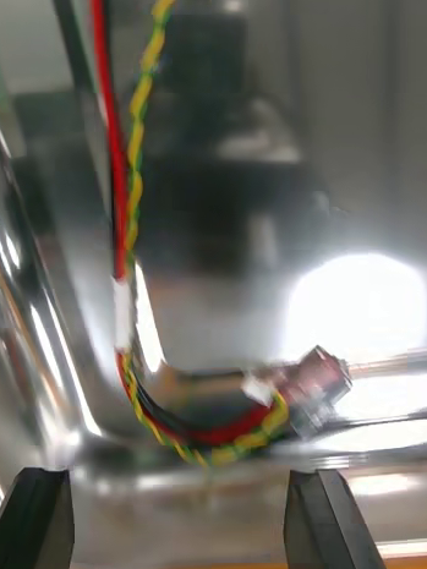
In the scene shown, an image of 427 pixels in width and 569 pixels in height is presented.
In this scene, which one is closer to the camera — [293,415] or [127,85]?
[127,85]

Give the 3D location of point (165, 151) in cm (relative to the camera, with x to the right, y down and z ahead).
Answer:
(-1.2, -3.3, 11.7)

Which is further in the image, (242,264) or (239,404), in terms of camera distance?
(239,404)

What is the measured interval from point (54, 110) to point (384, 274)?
9.6cm

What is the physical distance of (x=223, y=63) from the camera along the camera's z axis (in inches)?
4.25

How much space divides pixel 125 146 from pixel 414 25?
0.071 meters

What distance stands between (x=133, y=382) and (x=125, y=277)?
3.7 cm

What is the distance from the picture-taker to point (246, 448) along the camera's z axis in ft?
0.532

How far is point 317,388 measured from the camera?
0.498ft

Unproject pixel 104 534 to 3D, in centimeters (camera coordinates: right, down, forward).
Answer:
(-3.4, 7.7, 15.2)

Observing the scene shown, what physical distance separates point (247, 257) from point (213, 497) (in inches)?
3.14

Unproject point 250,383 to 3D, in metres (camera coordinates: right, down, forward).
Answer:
(0.011, 0.030, 0.151)

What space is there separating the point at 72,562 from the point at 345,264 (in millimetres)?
119

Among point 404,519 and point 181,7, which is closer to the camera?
point 181,7

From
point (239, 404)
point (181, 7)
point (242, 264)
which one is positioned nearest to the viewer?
point (181, 7)

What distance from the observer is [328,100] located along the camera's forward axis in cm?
11.2

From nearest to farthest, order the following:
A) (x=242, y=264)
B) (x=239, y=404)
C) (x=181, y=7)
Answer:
(x=181, y=7), (x=242, y=264), (x=239, y=404)

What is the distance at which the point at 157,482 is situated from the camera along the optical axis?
16.2 cm

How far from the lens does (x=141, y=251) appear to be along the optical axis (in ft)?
0.428

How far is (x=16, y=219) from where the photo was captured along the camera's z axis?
0.411 feet

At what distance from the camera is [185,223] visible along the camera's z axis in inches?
4.98

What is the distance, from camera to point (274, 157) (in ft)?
0.389

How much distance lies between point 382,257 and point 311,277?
19mm
